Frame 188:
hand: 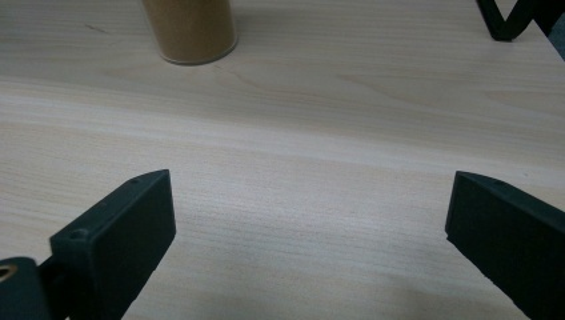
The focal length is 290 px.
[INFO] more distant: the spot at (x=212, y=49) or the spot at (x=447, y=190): the spot at (x=212, y=49)
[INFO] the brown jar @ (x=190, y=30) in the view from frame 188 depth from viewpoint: 27.0 cm
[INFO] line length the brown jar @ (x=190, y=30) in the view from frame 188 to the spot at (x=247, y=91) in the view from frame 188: 7.9 cm
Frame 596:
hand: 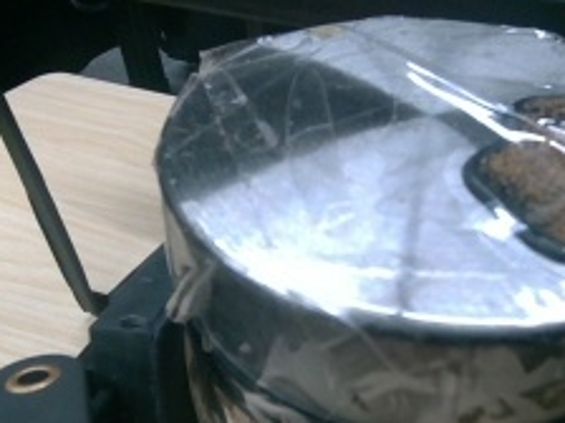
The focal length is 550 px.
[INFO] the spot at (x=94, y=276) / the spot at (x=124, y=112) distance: 22.7 cm
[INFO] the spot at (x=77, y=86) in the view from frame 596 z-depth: 58.5 cm
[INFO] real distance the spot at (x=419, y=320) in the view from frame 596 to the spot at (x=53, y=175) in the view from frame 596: 44.4 cm
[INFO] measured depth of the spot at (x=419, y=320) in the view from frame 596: 4.9 cm
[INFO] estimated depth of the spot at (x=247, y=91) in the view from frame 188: 26.8 cm
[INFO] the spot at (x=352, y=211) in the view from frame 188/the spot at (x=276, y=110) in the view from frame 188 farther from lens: the spot at (x=276, y=110) in the view from frame 188
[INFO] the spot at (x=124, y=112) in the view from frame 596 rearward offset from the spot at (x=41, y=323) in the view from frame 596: 21.7 cm
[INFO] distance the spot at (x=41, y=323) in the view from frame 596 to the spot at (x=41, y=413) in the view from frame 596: 27.5 cm
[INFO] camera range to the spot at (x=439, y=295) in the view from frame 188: 15.2 cm
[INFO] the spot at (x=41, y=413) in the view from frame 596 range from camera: 6.3 cm
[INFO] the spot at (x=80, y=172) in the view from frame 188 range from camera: 21.3 cm
